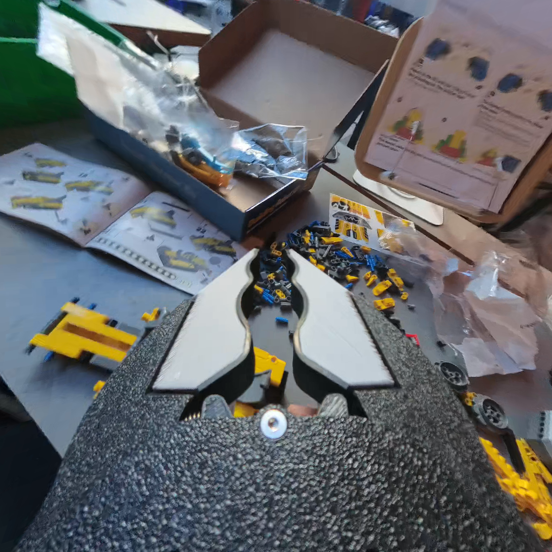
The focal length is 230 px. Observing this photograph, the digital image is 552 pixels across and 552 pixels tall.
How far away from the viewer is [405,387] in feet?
0.208

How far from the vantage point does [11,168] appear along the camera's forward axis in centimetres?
30.3

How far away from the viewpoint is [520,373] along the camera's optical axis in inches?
12.96

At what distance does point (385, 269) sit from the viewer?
37.5cm

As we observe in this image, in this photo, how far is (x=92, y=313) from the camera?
0.706 ft

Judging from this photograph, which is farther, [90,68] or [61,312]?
[90,68]

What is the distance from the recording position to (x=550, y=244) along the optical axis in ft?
7.258

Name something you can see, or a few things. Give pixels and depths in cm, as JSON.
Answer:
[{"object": "sticker sheet", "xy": [355, 220], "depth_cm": 44.3}]

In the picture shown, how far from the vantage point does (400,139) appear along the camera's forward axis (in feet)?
1.340

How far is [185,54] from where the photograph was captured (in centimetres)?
67.2

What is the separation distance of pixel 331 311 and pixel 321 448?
0.048 meters

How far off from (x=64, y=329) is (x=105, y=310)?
37 mm

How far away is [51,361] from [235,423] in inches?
9.51

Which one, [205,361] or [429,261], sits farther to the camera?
[429,261]

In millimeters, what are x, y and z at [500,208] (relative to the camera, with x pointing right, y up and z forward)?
(428, 129, 442)

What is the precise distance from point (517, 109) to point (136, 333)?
25.58 inches

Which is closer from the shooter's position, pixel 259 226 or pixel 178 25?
pixel 259 226

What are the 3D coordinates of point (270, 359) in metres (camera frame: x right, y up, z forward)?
(-0.006, -0.079, 0.218)
